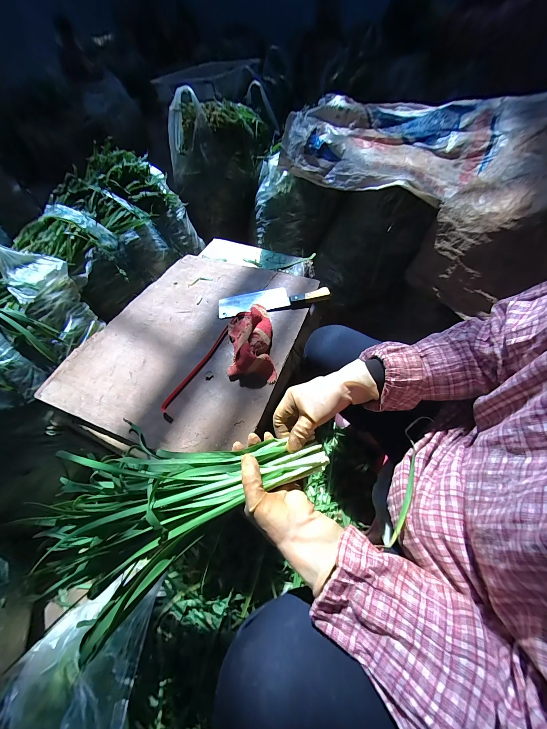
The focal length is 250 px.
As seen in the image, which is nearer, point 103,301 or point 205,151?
point 103,301

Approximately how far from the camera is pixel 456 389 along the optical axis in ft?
1.124

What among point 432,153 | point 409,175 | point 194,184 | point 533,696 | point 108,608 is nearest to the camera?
point 533,696

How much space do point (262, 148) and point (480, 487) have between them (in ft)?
4.212

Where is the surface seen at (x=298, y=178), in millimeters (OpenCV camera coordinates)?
(80, -594, 804)

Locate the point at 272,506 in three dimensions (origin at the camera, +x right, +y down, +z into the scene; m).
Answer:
(-0.001, 0.167, 0.295)

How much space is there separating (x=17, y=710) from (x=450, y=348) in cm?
84.3

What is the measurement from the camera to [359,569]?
0.253 metres

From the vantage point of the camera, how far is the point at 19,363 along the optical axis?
544mm

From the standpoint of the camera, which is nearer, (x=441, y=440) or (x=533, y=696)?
(x=533, y=696)

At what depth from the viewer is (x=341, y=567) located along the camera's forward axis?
0.821ft

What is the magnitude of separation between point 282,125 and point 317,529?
1.441m

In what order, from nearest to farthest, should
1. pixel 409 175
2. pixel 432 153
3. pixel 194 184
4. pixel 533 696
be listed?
pixel 533 696, pixel 409 175, pixel 432 153, pixel 194 184

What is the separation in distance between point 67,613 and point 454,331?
0.828 meters

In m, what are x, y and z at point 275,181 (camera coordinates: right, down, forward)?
(0.005, -0.636, 0.871)

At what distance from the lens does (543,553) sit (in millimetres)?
161

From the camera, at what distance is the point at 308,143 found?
2.400ft

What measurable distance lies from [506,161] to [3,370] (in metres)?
1.274

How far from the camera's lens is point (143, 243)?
0.797 m

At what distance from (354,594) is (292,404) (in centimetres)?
21.0

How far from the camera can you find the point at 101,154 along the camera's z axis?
79.6 centimetres

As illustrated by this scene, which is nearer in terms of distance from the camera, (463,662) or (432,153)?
(463,662)

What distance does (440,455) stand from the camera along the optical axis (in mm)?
347
